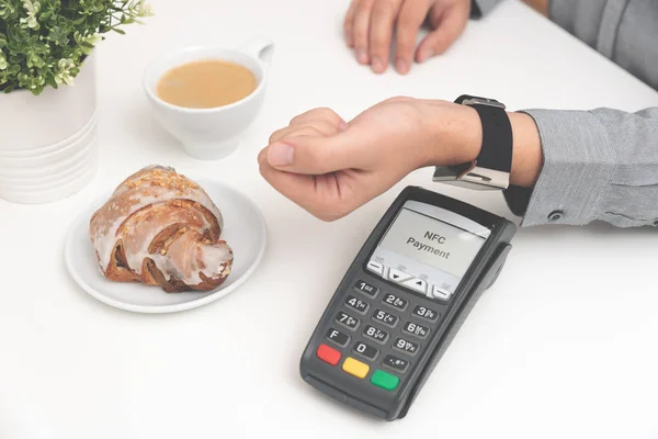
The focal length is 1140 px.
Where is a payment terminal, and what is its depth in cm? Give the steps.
Pixel: (405, 301)
Edge pixels: (337, 400), (471, 206)
Span in the image = √((471 − 337)² + (400 − 206)²) = 236 px
Actual span ≈ 17.3 cm
Depth = focal length × actual span / span in the image = 1140 × 17.3 / 236 = 83.6 cm
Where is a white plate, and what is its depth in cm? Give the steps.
Pixel: (155, 297)
Edge pixels: (74, 278), (264, 234)
Span in the image = √((264 − 74)² + (278 − 234)²) = 195 px
Actual span ≈ 15.6 cm
Depth = focal length × actual span / span in the image = 1140 × 15.6 / 195 = 91.2 cm
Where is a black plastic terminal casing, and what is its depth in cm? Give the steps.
Pixel: (440, 328)
Edge pixels: (337, 398), (486, 212)
Span in the image = √((486 − 337)² + (398 − 212)²) = 238 px
Actual span ≈ 17.2 cm
Depth = focal length × actual span / span in the image = 1140 × 17.2 / 238 = 82.4 cm
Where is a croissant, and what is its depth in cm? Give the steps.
Pixel: (161, 233)
Edge pixels: (99, 209), (231, 262)
Span in the image = √((231 − 99)² + (262 − 209)²) = 142 px
Actual span ≈ 10.9 cm
Depth = focal length × actual span / span in the image = 1140 × 10.9 / 142 = 87.5 cm
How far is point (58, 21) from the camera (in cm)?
86.8
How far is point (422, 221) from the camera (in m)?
0.881
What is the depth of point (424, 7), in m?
1.170
